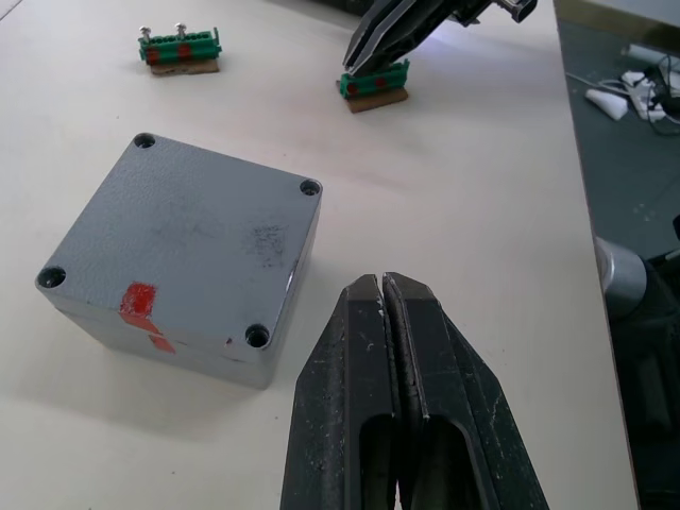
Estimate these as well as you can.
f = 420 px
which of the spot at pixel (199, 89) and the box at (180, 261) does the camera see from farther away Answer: The more distant is the spot at pixel (199, 89).
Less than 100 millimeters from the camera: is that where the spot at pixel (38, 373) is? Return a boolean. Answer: False
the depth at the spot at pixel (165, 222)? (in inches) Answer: It's about 5.7 inches away.
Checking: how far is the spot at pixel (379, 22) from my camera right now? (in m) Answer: Its depth is about 0.250 meters.
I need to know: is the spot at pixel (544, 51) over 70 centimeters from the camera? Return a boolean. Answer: False
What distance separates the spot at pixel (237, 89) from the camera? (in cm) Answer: Around 26.6 centimeters.
